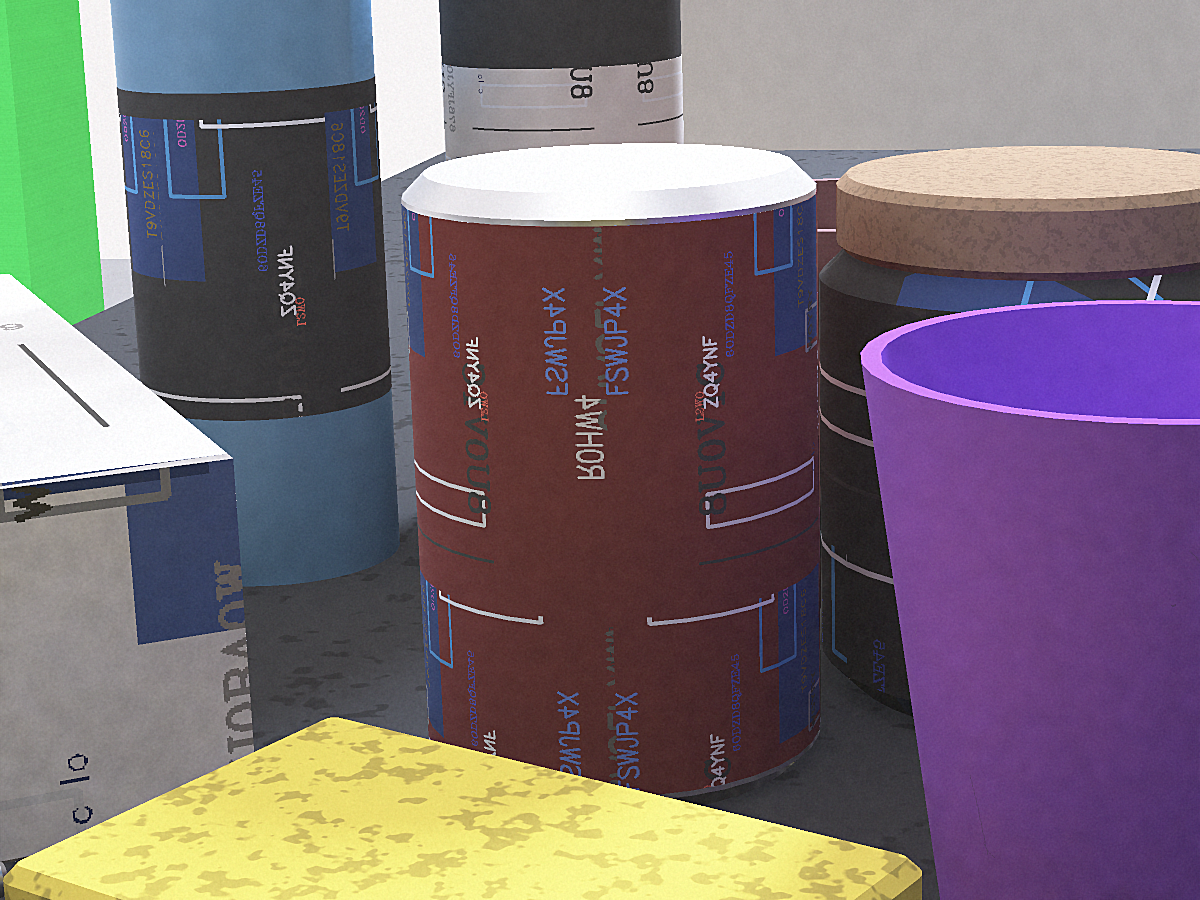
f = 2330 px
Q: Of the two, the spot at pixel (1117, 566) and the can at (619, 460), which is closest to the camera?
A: The spot at pixel (1117, 566).
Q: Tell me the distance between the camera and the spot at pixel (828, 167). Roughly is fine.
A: 1235 mm.
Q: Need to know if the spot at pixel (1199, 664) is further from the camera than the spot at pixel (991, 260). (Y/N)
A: N.
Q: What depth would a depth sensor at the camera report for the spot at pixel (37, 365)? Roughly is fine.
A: 474 mm.
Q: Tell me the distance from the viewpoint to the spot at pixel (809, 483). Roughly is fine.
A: 415 mm.
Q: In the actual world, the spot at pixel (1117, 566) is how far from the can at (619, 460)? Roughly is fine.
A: 106 mm.
